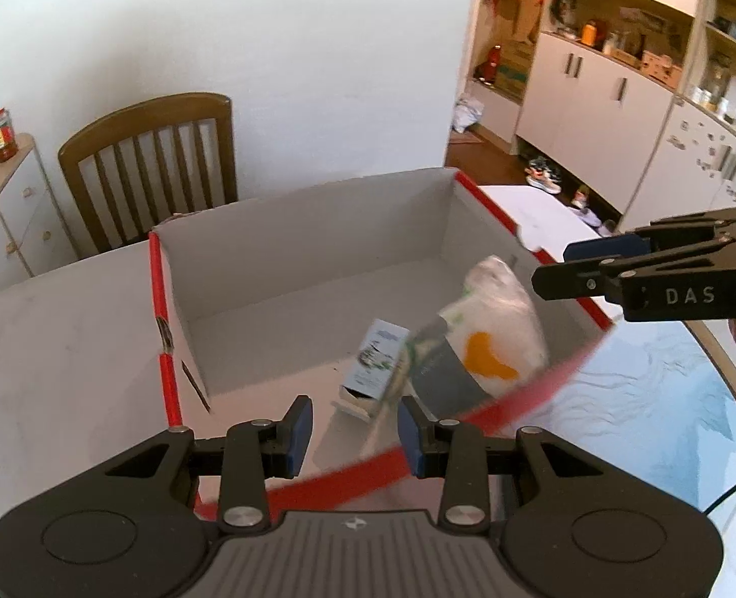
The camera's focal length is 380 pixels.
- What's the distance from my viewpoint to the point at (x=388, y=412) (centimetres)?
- 27 centimetres
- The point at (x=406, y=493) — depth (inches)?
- 10 inches
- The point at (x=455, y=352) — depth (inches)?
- 8 inches
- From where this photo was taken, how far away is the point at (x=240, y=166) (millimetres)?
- 1012 millimetres
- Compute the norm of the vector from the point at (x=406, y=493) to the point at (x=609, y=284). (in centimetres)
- 19 centimetres
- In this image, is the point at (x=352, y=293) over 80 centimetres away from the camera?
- No
